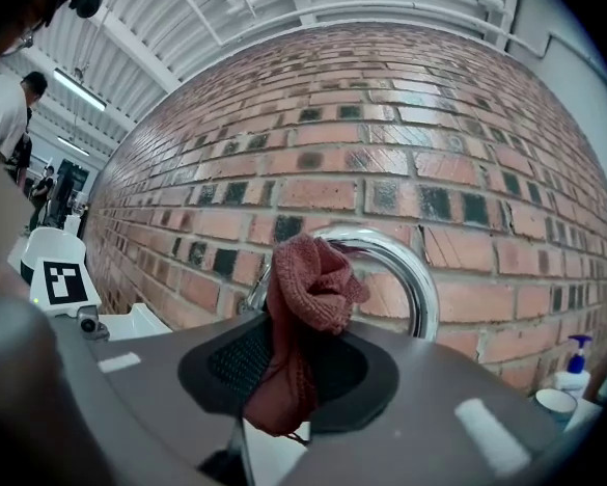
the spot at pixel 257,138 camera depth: 11.0 inches.
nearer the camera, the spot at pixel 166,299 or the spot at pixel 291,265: The spot at pixel 291,265.
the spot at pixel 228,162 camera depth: 11.2 inches.
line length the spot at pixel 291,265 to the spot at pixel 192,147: 20.0 inches.
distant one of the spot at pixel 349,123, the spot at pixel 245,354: The spot at pixel 349,123.
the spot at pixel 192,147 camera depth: 13.9 inches.
